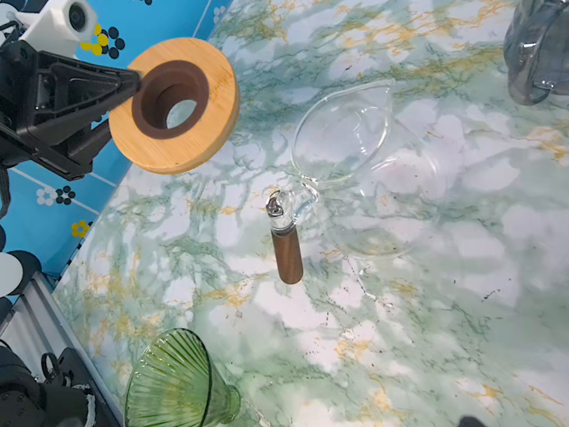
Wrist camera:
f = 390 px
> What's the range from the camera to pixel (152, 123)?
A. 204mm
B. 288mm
B
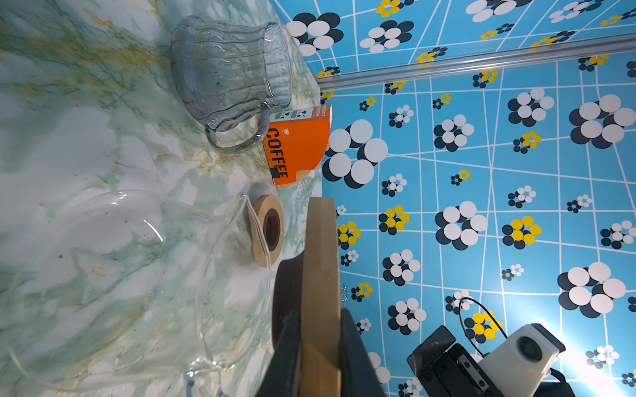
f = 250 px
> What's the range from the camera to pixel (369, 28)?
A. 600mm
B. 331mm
A
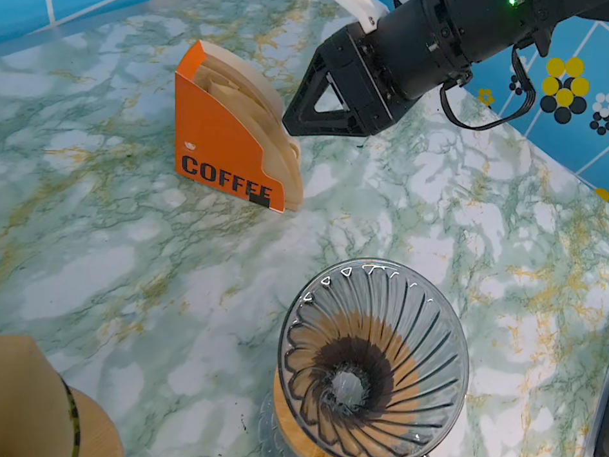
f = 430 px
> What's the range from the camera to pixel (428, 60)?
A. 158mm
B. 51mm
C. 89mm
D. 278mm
D
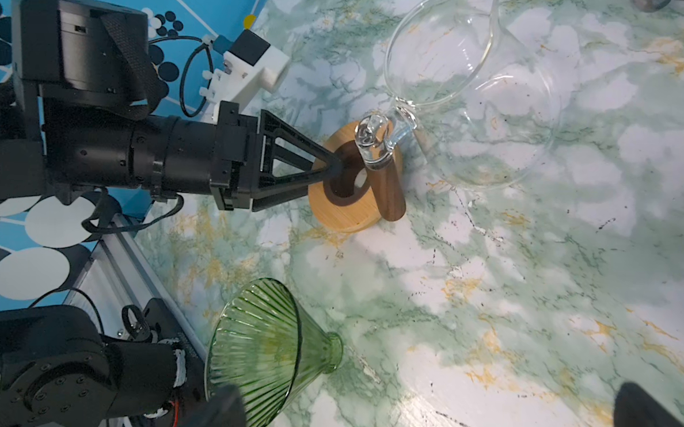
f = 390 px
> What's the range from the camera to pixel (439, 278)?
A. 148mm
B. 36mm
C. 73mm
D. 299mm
D
